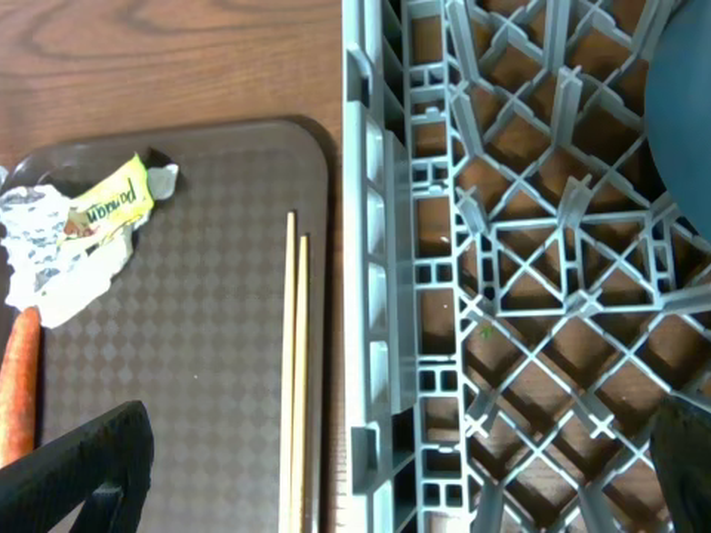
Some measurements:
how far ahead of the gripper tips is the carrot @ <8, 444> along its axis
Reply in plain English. The approach depth from the fingertips to the carrot @ <8, 444> is about 19.2 cm.
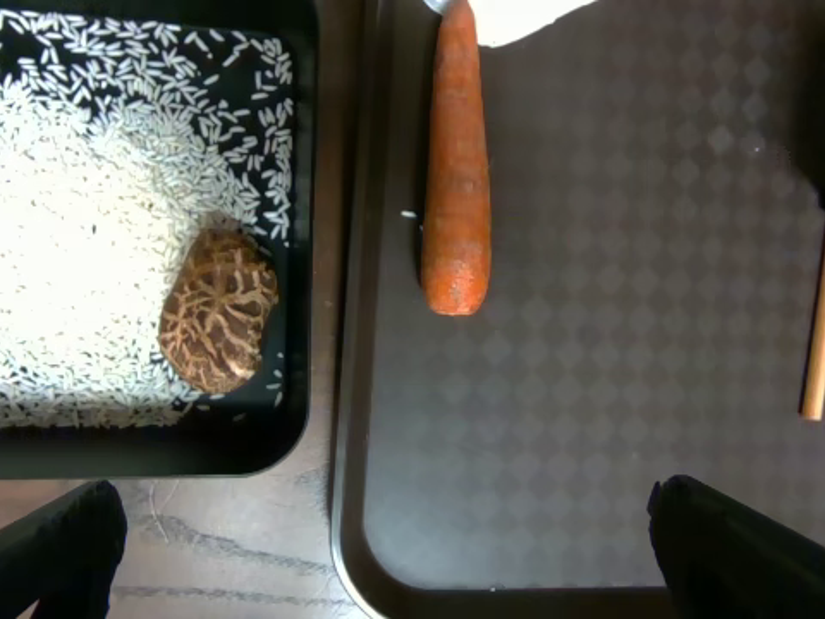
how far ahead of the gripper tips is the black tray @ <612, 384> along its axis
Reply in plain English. The approach depth from the fingertips to the black tray @ <612, 384> is about 15.0 cm.
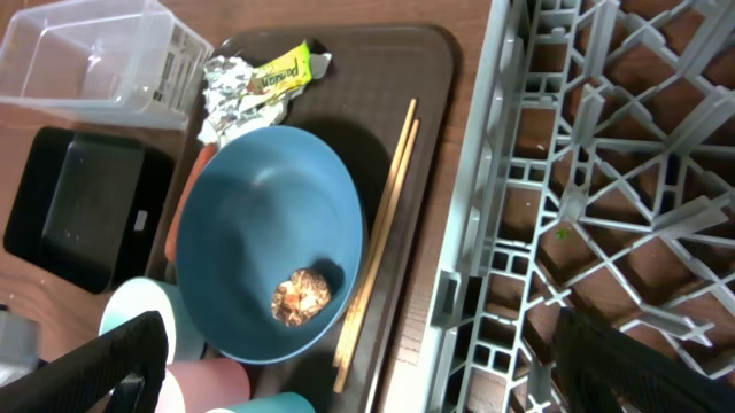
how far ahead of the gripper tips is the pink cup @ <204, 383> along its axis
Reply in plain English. The approach depth from the fingertips to the pink cup @ <204, 383> is about 14.6 cm.
